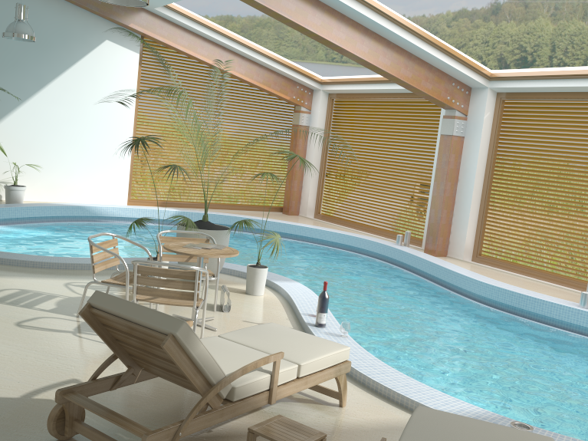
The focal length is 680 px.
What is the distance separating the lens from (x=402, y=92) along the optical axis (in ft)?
46.2

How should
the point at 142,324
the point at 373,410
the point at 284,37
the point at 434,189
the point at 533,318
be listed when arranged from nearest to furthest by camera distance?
the point at 142,324
the point at 373,410
the point at 533,318
the point at 434,189
the point at 284,37

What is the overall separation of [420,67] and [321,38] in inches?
79.1

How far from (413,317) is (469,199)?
13.8ft

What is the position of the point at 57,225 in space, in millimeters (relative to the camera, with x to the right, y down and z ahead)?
(-4502, 87, 12694)

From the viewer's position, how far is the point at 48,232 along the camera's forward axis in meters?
11.8

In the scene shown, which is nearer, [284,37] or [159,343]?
[159,343]

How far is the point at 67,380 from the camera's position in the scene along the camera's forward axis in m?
4.58

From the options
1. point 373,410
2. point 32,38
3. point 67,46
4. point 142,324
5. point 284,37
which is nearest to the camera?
point 142,324

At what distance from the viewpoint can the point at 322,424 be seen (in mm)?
4393

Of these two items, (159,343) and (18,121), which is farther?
(18,121)

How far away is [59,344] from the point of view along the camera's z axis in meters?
5.27

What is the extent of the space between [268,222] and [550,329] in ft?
22.3

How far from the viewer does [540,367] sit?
23.6 feet

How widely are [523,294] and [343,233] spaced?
4.84 m

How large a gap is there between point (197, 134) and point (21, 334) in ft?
10.5

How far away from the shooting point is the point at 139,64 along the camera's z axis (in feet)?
47.6

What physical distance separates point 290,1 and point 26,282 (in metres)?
5.63

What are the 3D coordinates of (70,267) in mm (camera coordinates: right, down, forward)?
(-2660, 556, 7939)

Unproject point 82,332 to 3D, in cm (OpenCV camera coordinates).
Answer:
(-179, 95, 565)

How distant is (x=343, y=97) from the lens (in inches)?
622

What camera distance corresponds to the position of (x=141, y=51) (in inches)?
571

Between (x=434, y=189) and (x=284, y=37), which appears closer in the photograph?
(x=434, y=189)
